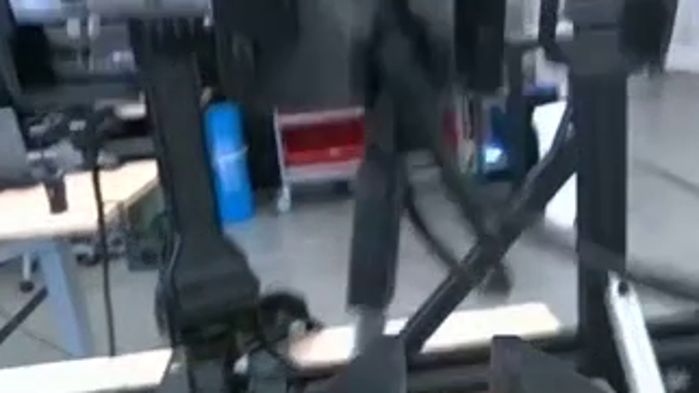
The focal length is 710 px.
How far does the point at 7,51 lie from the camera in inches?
7.34

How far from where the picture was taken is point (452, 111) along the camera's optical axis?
125 mm

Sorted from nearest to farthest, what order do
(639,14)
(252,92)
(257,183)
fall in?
(252,92) < (639,14) < (257,183)

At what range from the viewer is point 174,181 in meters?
0.58

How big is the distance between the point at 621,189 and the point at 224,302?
0.36m

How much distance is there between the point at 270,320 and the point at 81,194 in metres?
1.41

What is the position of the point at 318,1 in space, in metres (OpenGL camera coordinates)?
(-0.006, 0.040, -0.149)

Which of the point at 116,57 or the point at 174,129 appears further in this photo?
the point at 174,129

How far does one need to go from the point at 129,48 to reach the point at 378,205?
10.1cm

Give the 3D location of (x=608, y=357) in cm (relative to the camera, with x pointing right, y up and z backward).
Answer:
(24.1, -14.9, -63.0)

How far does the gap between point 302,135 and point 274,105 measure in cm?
446.7

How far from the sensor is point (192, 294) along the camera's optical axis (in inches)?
23.43

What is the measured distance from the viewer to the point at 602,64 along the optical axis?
8.51 inches

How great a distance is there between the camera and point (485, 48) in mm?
178

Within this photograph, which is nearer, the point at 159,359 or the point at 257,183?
the point at 159,359

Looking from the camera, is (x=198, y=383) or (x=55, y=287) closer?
(x=198, y=383)

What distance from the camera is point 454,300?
615mm

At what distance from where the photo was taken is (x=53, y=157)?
7.229 feet

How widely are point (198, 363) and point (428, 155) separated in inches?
21.53

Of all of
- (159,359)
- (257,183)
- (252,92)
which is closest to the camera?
(252,92)

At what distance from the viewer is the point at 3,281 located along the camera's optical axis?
9.572 feet

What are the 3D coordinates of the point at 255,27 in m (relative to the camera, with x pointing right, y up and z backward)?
(-0.022, 0.040, -0.173)

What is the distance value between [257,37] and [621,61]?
114 mm
